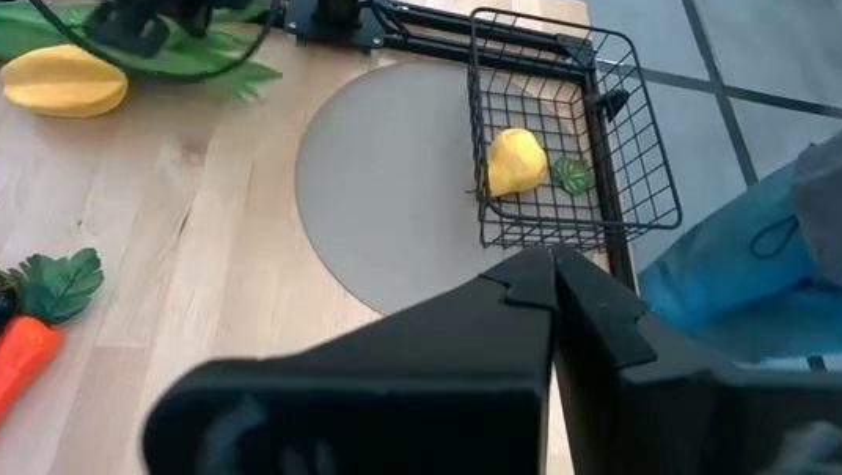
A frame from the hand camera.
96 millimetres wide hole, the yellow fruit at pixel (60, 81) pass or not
yep
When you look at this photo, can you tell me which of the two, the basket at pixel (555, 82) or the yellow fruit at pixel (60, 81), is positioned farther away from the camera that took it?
The basket is further.
